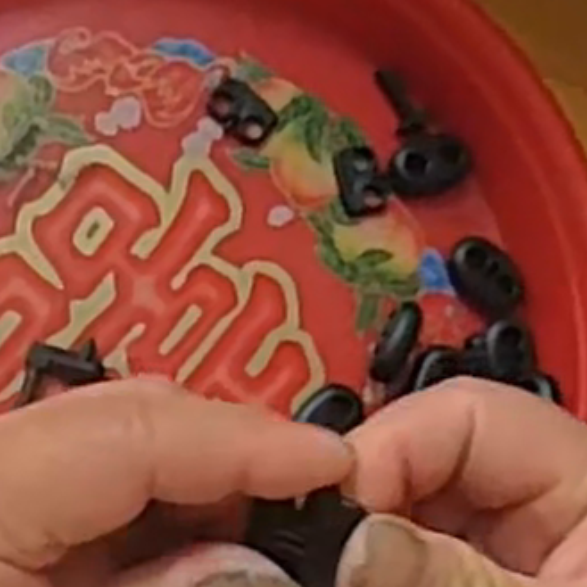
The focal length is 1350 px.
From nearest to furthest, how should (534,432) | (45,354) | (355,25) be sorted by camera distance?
1. (534,432)
2. (45,354)
3. (355,25)

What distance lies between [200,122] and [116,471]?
0.521ft

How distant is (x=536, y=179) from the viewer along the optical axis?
1.144 feet

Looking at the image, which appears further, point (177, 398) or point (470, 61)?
point (470, 61)

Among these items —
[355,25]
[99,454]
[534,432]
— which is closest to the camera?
[99,454]

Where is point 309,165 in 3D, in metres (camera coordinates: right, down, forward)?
(0.004, -0.033, 0.356)

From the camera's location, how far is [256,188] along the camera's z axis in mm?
352

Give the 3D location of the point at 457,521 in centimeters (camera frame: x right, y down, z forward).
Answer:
(3.2, 4.4, 26.3)

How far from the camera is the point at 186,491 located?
0.22m

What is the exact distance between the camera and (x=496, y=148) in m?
0.35

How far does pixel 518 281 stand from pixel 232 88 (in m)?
0.09

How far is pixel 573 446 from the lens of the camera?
25.0 cm

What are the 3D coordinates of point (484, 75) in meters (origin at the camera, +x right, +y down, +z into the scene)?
(0.048, -0.055, 0.351)

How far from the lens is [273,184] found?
1.159 feet

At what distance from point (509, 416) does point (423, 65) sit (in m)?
0.14

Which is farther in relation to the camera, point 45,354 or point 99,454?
point 45,354

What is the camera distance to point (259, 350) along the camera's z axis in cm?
34.4

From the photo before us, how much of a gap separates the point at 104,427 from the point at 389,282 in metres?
0.15

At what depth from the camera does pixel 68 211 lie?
0.34 metres

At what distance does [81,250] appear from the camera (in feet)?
1.11

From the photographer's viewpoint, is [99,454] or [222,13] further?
[222,13]
